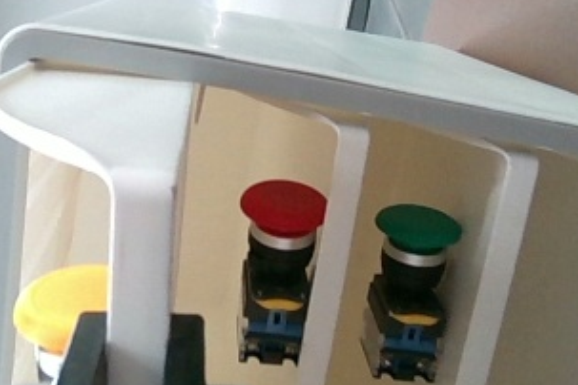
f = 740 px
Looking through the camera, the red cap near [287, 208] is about 29.6 centimetres away.
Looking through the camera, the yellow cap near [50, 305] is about 23.9 centimetres away.
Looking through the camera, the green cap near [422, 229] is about 32.1 centimetres away.
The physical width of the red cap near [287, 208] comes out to 3.3 centimetres.
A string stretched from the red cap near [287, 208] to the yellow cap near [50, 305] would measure 10.4 centimetres.
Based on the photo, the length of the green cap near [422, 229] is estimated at 3.5 centimetres.
